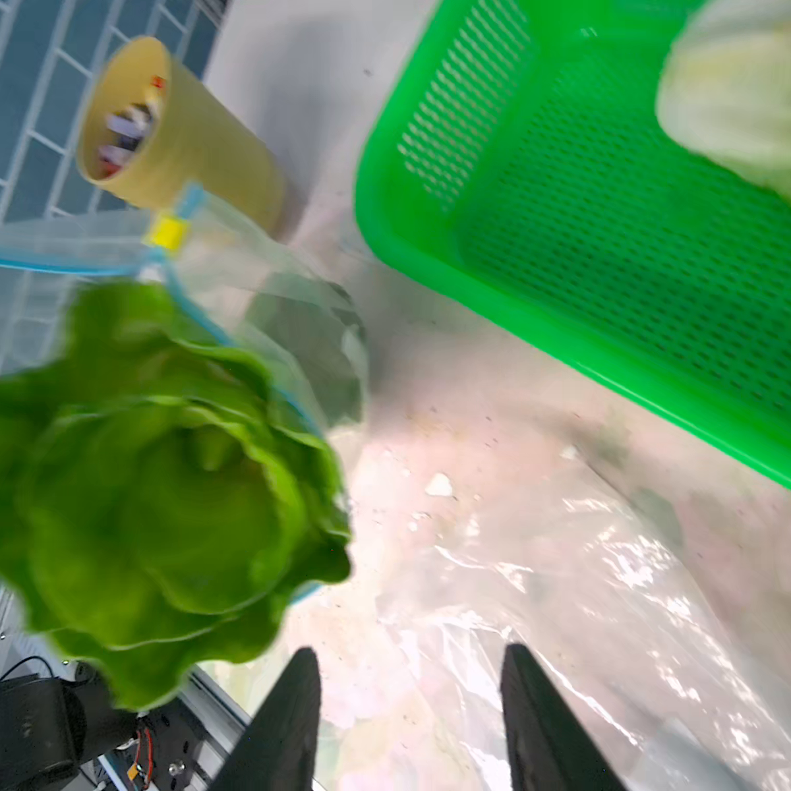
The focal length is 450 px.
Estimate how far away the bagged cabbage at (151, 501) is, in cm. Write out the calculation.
Real size ≈ 11.4 cm
Edge pixels: (34, 369), (273, 638)
Size in the image = √((273 - 34)² + (638 - 369)²) = 360 px
Distance from the camera = focal length · real size / size in the image = 450 · 11.4 / 360 = 14.2 cm
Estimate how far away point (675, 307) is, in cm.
29.0
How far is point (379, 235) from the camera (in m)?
0.291
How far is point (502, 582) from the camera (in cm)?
31.6
